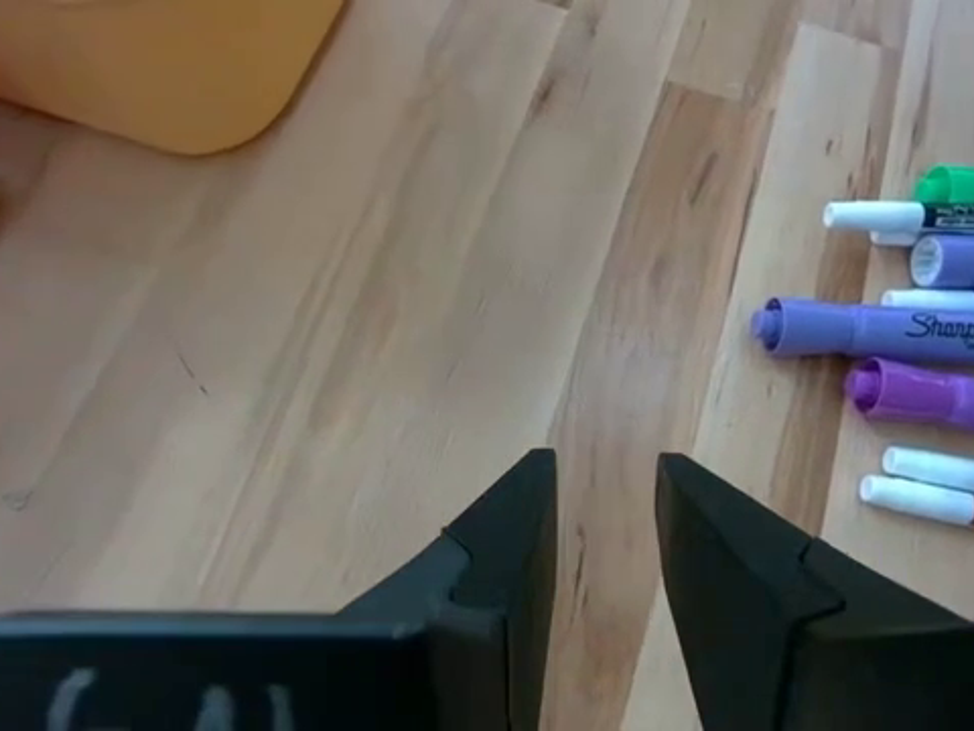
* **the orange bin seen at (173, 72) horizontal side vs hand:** left
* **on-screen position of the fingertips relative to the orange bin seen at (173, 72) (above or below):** below
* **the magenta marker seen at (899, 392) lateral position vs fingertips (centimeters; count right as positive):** +9.4
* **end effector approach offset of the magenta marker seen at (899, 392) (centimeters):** 9.0
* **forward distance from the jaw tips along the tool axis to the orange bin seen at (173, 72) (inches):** 3.8
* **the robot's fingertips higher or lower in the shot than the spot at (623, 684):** higher
